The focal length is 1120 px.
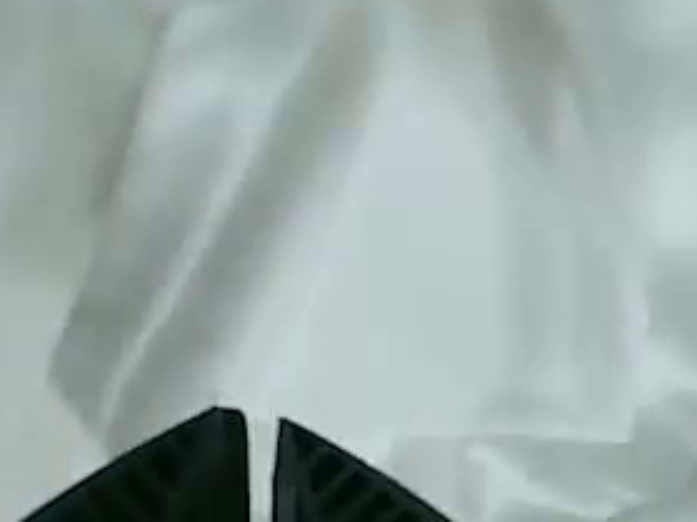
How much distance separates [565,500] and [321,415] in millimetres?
46

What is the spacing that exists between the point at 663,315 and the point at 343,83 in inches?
2.50

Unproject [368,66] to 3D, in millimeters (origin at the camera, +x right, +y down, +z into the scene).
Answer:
(3, -29, 168)

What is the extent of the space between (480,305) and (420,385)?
0.061 ft

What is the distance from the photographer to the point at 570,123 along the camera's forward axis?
0.557 feet

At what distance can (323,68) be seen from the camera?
6.63 inches

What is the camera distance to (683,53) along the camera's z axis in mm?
164

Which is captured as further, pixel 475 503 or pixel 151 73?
pixel 475 503

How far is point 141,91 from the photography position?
172mm

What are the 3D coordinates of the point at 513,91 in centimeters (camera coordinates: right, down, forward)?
(2.4, -2.5, 16.8)

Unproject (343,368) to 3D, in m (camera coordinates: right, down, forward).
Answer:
(-0.001, 0.018, 0.192)

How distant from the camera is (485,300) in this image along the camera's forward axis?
0.603ft

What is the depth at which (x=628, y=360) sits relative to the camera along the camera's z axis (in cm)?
18.6

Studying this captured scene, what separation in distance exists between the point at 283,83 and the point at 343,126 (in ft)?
0.04

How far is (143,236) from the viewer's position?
183mm

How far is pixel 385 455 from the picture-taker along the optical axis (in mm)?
199

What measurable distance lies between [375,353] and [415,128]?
0.04 m

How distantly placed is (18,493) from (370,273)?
8.3cm

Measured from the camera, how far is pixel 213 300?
18.5cm
